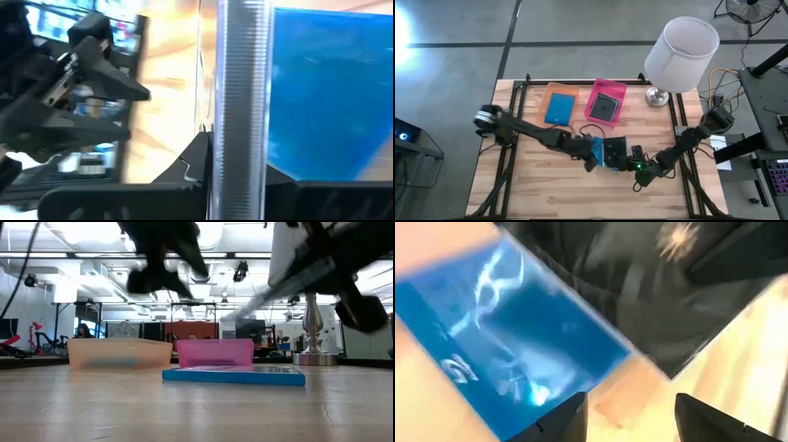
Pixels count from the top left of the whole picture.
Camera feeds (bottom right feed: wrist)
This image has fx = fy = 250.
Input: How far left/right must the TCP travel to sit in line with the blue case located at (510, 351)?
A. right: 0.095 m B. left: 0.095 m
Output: B. left: 0.095 m
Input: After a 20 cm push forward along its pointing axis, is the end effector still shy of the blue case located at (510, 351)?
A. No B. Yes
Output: A. No
